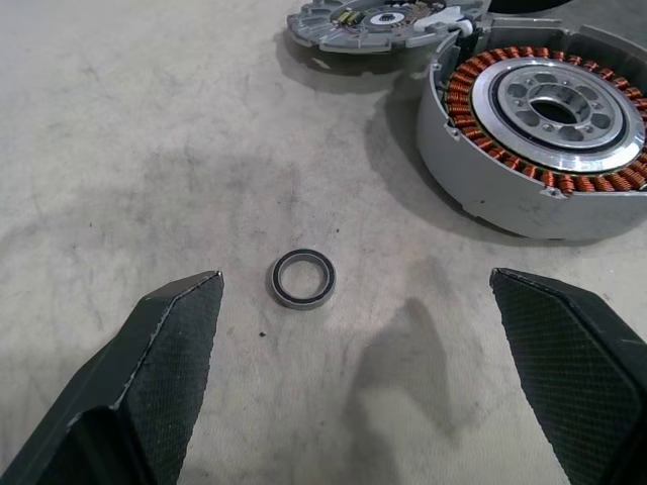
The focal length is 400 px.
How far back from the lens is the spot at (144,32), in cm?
20.0
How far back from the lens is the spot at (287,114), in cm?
17.1
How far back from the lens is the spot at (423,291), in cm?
12.9
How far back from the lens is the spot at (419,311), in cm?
12.5
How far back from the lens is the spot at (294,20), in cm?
18.7
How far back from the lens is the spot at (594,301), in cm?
7.4
